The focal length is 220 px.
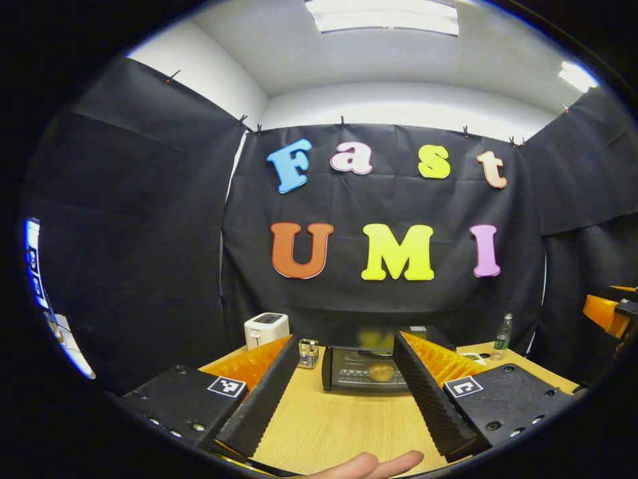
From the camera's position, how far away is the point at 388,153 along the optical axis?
1.009 meters

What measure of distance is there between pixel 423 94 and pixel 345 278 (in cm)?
169.6

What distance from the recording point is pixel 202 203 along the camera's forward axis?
0.903m

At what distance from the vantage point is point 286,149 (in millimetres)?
1109

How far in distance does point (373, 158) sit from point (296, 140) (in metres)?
0.463

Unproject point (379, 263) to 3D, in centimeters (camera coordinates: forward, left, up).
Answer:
(88.1, -26.0, -11.9)

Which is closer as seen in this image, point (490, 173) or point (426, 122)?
point (490, 173)

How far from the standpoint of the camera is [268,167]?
111.0 cm

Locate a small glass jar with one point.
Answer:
(308, 352)

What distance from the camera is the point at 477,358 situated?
45.4 centimetres

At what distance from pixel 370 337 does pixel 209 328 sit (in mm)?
801

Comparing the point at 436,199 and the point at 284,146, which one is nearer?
the point at 436,199

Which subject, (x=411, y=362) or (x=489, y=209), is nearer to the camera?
(x=411, y=362)

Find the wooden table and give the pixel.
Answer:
(339, 425)

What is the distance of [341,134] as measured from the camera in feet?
3.539

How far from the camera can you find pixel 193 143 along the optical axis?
816 mm

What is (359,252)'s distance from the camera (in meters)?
0.912

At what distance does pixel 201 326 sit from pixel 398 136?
5.021ft

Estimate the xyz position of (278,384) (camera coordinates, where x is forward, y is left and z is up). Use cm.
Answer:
(9.4, 2.7, -9.4)
